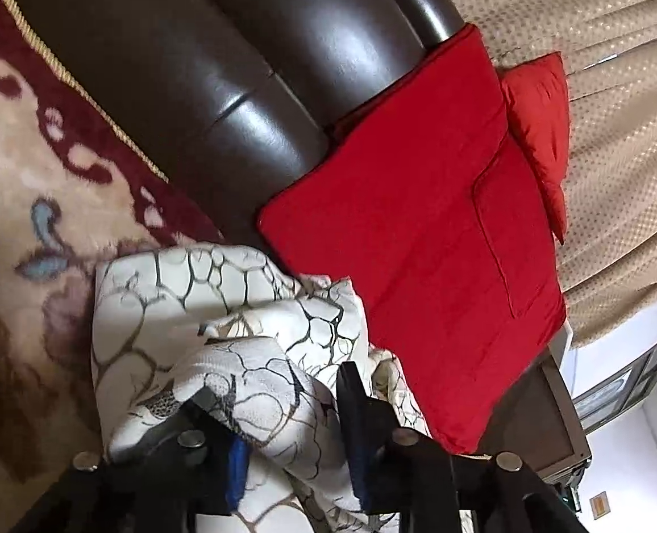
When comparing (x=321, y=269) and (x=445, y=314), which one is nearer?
(x=321, y=269)

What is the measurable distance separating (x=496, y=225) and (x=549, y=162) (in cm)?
22.5

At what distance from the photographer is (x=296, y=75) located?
38.4cm

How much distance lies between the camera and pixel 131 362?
130mm

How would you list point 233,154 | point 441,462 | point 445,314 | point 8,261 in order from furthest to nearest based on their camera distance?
point 445,314 > point 233,154 > point 8,261 > point 441,462

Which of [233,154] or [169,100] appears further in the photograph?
[233,154]

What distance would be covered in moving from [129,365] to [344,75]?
1.354 ft

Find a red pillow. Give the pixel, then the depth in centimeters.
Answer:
(415, 255), 54.1 centimeters

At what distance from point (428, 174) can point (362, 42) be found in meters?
0.22

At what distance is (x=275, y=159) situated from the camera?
356mm

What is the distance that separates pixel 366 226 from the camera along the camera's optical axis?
0.46 meters

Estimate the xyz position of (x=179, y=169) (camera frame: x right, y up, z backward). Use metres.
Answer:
(-0.141, 0.096, -0.307)

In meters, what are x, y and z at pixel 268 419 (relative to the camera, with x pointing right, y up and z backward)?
(-0.016, -0.042, -0.089)

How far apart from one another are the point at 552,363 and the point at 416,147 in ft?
3.62

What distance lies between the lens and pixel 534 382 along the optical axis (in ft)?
3.64

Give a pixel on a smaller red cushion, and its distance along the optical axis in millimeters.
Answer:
(542, 119), 608 millimeters

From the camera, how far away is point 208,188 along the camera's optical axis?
329mm

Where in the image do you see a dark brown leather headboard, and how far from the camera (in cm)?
(182, 62), 27.8 cm

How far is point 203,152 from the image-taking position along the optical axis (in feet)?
1.03

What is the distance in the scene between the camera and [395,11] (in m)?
0.42
